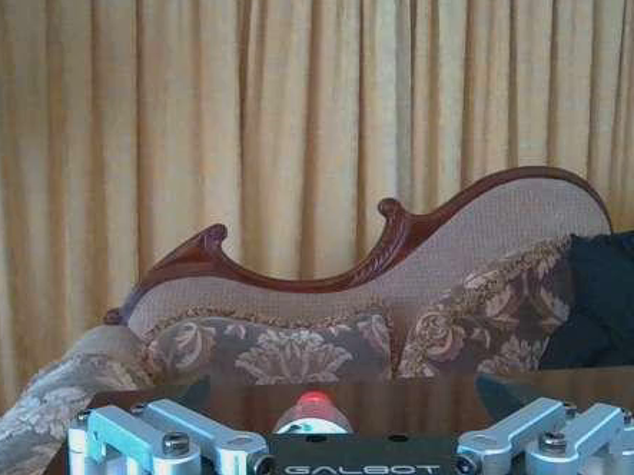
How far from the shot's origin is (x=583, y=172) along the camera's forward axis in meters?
2.45

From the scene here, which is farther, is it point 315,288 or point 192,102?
point 192,102

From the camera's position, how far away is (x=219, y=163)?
7.327ft

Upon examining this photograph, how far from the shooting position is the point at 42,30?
209.9 centimetres

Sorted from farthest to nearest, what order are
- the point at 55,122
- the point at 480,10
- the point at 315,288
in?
the point at 480,10 > the point at 55,122 > the point at 315,288

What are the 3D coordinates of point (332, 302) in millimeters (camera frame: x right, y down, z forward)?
(49, 202, 1746)

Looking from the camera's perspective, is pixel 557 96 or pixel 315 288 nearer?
pixel 315 288

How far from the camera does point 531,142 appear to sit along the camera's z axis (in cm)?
246.8

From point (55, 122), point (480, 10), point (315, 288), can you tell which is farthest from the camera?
point (480, 10)

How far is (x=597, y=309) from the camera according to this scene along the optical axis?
1.36m

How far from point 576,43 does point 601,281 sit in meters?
1.49

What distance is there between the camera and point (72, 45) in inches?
83.52

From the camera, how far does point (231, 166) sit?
2.23 m

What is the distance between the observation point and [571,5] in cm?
242.9

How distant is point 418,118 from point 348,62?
37.4 centimetres

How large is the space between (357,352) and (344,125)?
1.06 m

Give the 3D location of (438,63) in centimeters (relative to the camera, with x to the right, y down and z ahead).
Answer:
(50.5, -72.2, 236.3)

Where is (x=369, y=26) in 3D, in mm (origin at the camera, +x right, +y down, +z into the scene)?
(212, -846, 2284)

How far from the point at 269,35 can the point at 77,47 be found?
28.57 inches

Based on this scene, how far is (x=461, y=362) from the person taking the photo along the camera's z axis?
1.55 meters

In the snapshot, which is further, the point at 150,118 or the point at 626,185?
the point at 626,185

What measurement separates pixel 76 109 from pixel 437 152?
57.07 inches

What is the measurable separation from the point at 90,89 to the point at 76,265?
0.68m
